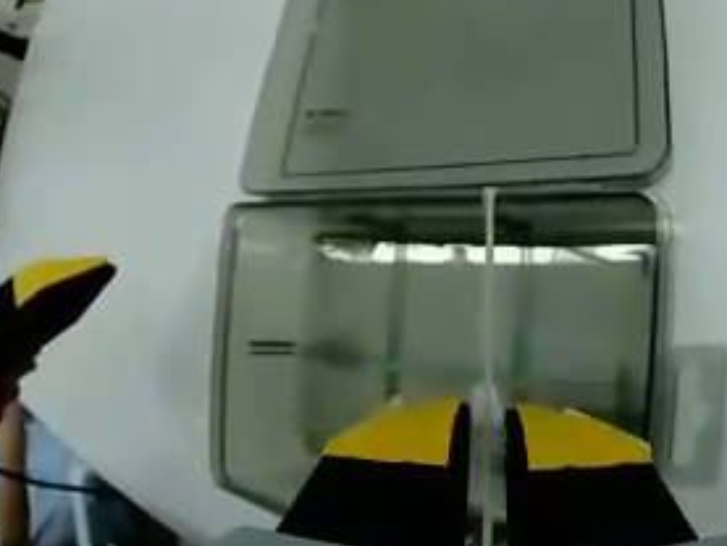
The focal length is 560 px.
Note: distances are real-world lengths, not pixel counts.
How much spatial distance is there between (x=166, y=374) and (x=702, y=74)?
311 millimetres

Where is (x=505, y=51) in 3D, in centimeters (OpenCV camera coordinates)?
(4.7, -7.5, 17.3)

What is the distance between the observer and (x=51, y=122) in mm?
508

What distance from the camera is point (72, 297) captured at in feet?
0.677

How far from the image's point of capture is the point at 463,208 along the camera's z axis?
17.0 centimetres

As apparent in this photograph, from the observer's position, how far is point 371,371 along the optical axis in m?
0.223

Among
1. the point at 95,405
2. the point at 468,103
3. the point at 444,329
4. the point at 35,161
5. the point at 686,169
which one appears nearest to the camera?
the point at 686,169

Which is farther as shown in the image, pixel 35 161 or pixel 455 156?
pixel 35 161

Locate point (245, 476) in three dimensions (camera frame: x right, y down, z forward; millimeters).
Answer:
(-50, 83, 212)

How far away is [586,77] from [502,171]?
0.130ft

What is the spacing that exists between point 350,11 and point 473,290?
0.417 feet

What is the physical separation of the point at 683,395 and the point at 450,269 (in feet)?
0.341

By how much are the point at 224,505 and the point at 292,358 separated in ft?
0.359

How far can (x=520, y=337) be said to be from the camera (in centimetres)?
18.5

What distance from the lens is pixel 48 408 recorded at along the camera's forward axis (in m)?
0.447

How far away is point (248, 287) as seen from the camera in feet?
0.724

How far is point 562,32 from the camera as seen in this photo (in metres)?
0.160

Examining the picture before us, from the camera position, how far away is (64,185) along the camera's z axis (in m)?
0.453

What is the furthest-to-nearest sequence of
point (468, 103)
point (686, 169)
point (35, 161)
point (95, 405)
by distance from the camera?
point (35, 161) → point (95, 405) → point (468, 103) → point (686, 169)

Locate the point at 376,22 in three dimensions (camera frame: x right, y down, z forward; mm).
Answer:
(3, -100, 209)

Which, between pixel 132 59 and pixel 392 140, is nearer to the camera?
pixel 392 140

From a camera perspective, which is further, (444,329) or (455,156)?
(444,329)

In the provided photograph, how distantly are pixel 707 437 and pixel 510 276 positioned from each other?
9.2cm
